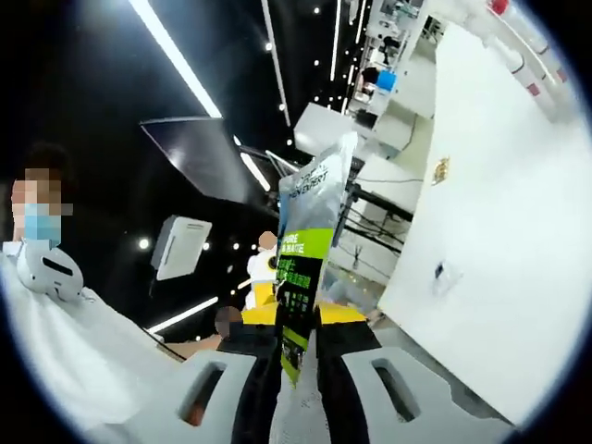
When you look at this photo, can you tell me which of the two, the flat sachet at pixel <305, 269> or point <410, 245>, is positioned farther away from the camera that took it?

point <410, 245>

When you look at this photo, can you tell me which of the two, point <156, 253> or point <252, 326>, is positioned farther away from the camera that took it?

point <156, 253>

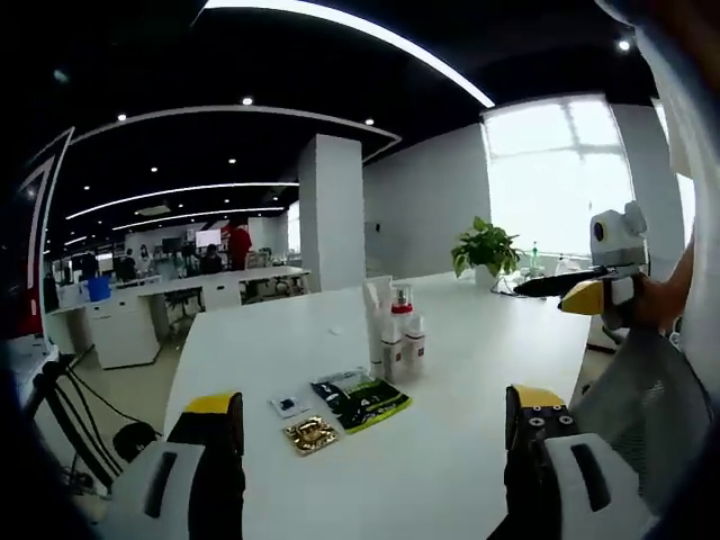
When you look at this photo, can you tell me which of the two, the potted plant at pixel <482, 248> or point <370, 234>, is positioned farther away from the camera that took it?

point <370, 234>

When you look at this photo, can you tell me which of the two, the pillar at pixel <330, 208> or the green-black sachet at pixel <360, 399>, is positioned farther away from the camera that took it?

the pillar

